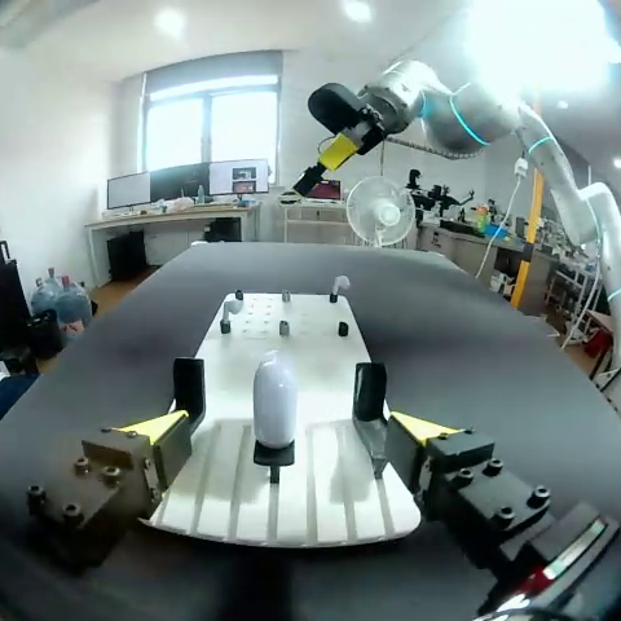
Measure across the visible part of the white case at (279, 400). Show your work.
Physical size ≈ 2.1 cm
Edges: (252, 400), (296, 400)
Size in the image = 296 - 252 = 44 px
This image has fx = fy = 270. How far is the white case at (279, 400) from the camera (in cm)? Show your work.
Distance from the camera = focal length · physical size / size in the image = 270 · 2.1 / 44 = 12.9 cm
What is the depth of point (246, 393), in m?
0.20
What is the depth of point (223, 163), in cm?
223.6
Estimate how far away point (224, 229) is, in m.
2.21
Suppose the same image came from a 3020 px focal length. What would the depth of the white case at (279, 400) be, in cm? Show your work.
Distance from the camera = focal length · physical size / size in the image = 3020 · 2.1 / 44 = 144.1 cm
